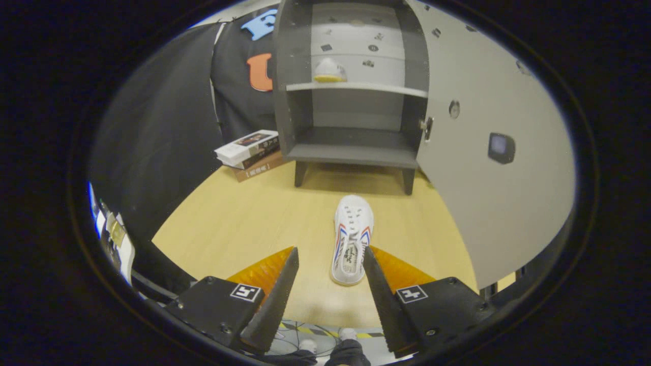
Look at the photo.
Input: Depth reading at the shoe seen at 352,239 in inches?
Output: approx. 11.7 inches
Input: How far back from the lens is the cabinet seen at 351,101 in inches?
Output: approx. 21.5 inches
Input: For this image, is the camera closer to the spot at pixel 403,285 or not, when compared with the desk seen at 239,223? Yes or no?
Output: yes
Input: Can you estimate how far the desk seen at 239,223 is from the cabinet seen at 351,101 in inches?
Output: approx. 23.5 inches
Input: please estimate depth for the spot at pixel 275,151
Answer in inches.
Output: approx. 23.8 inches
